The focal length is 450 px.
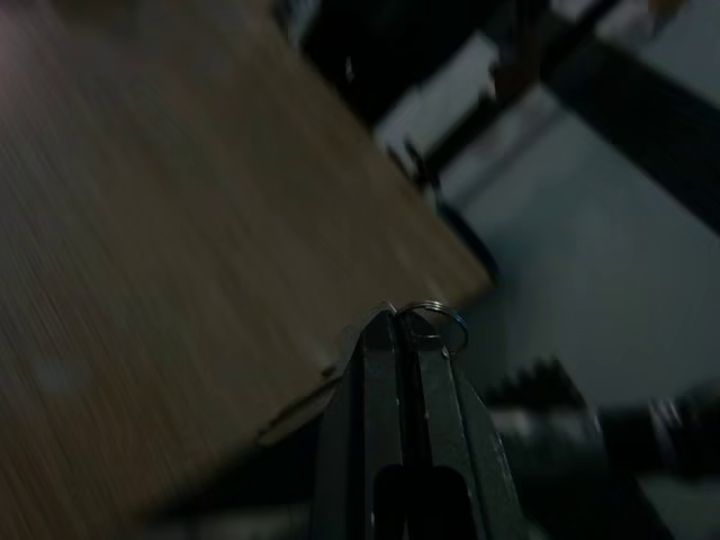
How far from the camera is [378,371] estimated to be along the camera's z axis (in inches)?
3.21

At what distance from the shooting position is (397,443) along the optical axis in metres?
0.069

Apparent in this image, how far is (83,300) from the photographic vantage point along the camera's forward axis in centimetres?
25.8

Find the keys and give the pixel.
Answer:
(433,323)

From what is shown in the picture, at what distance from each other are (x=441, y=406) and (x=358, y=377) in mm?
16

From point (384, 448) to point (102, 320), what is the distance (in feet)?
0.794

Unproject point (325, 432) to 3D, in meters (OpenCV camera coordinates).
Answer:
(-0.006, 0.027, 0.074)

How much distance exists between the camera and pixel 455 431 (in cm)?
7.0

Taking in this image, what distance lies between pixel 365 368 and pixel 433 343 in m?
0.016

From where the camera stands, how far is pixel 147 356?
0.847 feet

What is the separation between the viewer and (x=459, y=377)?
8.2cm

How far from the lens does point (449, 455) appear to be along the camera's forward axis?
0.219ft

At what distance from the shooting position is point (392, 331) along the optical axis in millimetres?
96

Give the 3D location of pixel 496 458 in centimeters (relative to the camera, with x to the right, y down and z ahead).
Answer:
(2.1, 2.8, 6.7)
